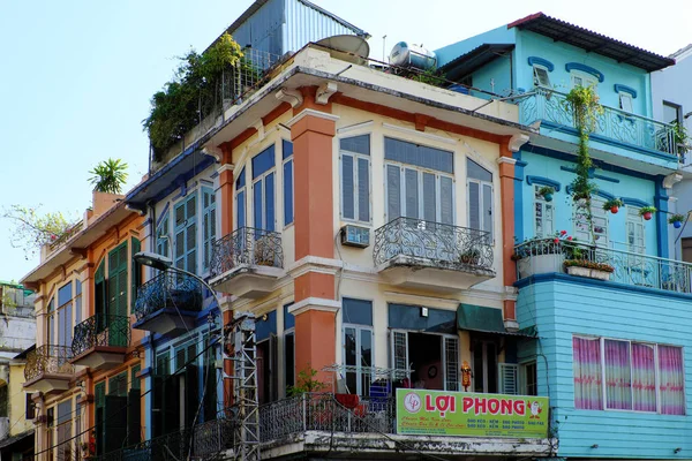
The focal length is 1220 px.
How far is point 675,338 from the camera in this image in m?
25.2

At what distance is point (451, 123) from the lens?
25.0 m

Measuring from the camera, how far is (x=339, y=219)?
23.1 meters

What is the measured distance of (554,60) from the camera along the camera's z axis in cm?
2739

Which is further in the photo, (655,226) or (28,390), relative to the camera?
(28,390)

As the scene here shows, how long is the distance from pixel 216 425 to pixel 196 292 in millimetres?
4368

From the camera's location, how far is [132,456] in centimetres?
2698

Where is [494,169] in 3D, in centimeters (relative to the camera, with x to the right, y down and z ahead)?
(309, -126, 2547)

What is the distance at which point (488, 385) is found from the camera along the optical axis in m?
24.5

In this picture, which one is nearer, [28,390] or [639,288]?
[639,288]

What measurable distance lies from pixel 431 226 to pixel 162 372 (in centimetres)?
813

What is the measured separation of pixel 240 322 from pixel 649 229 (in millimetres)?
11022

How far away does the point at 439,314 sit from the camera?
78.9 feet

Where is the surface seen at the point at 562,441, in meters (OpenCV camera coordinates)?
(4.10, 4.01, 23.14)

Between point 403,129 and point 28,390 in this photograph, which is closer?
point 403,129

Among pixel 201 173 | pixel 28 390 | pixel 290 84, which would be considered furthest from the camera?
pixel 28 390

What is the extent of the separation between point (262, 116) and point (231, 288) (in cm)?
354

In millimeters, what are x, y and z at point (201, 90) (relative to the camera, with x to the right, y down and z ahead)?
(-3258, -3154, 27484)

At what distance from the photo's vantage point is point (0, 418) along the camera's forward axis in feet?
139

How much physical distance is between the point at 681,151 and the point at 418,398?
10.4 metres

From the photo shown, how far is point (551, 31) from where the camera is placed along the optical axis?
88.6ft

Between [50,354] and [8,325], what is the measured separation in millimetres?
12484

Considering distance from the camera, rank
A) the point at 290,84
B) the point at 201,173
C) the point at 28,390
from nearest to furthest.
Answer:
the point at 290,84, the point at 201,173, the point at 28,390
